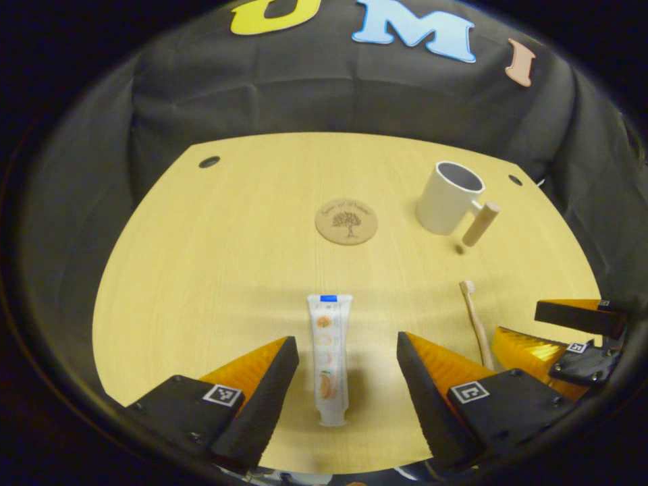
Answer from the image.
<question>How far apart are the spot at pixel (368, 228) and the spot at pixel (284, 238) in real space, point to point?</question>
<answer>about 4.8 inches</answer>
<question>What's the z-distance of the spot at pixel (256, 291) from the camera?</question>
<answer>about 9.7 inches</answer>
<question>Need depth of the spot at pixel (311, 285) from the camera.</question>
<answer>about 10.0 inches</answer>
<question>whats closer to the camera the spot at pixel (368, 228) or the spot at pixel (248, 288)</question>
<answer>the spot at pixel (248, 288)</answer>
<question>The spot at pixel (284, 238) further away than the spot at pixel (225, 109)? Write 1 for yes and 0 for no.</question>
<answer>0</answer>
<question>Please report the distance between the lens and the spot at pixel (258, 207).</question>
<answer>about 13.3 inches</answer>
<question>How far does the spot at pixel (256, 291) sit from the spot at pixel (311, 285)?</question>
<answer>about 2.6 inches</answer>
